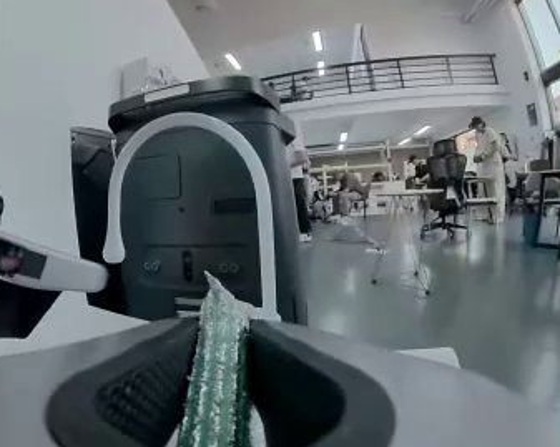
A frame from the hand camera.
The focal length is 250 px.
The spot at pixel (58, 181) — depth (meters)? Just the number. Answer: 0.432
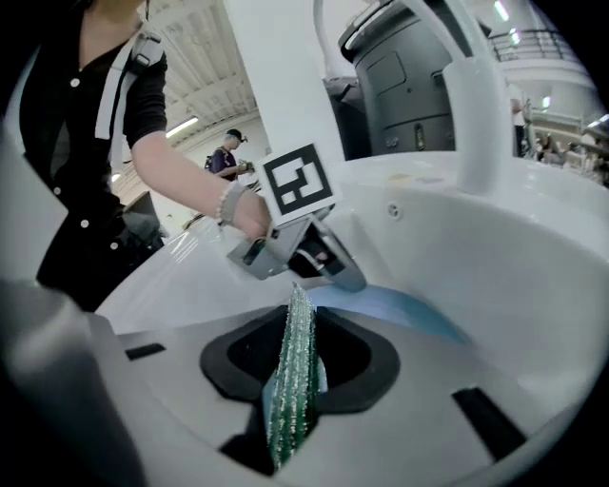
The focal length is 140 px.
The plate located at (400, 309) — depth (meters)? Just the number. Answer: 0.145
